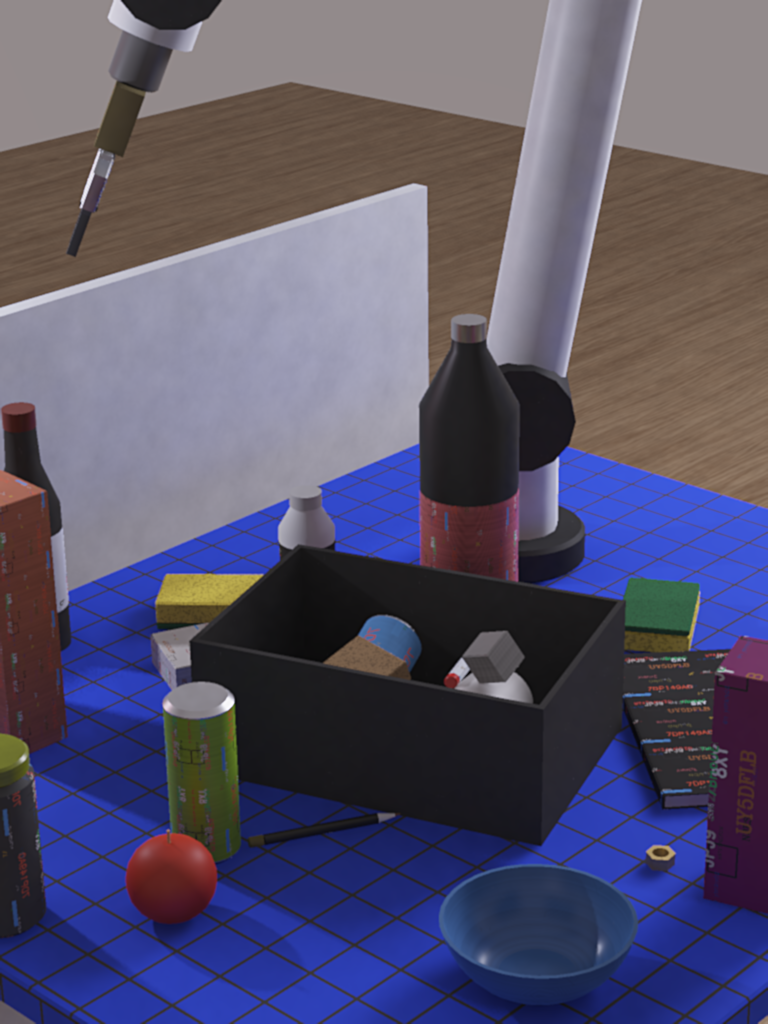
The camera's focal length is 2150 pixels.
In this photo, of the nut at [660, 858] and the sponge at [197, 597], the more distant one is the sponge.
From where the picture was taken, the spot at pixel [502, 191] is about 6.4 m away.
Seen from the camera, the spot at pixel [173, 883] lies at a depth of 1.5 m.
